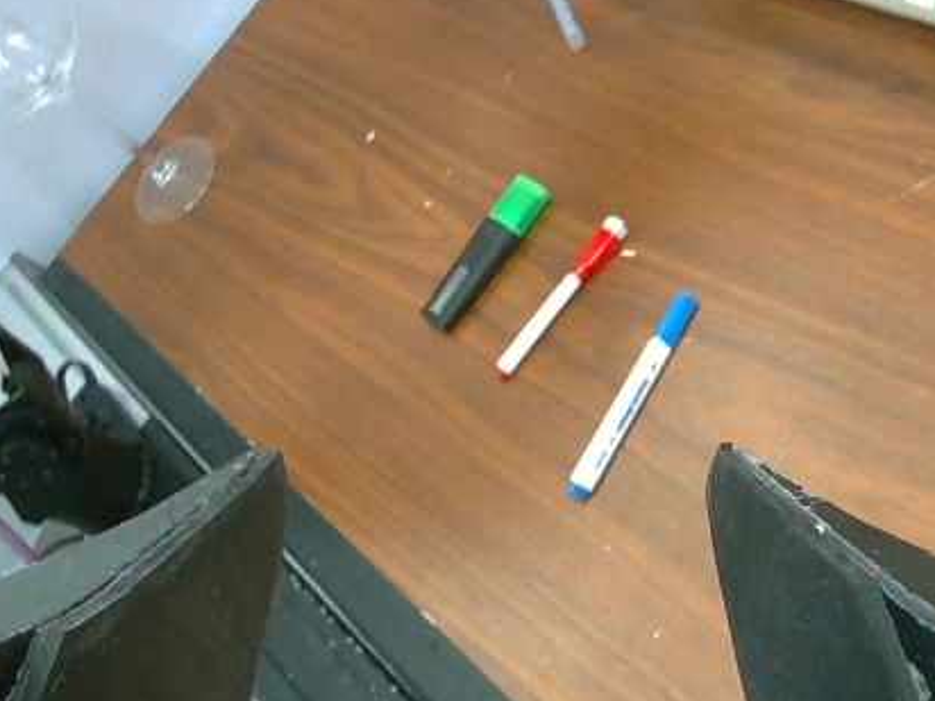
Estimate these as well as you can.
Does the blue-ended pen @ (668, 336) lie within pixel columns 0 to width / 2?
Answer:
no
A scan reads the image's pixels row by row starting from the bottom. Which does it reach first, the bright green cap @ (525, 198) or the blue-ended pen @ (668, 336)?
Answer:
the blue-ended pen
Suppose the image is mirrored top-to-bottom; is the blue-ended pen @ (668, 336) then positioned higher in it than the bright green cap @ (525, 198)?
Answer:
yes
If a sideways scanning beam hits the bright green cap @ (525, 198) after the blue-ended pen @ (668, 336), is it travelling toward the left or right?
Answer:
left
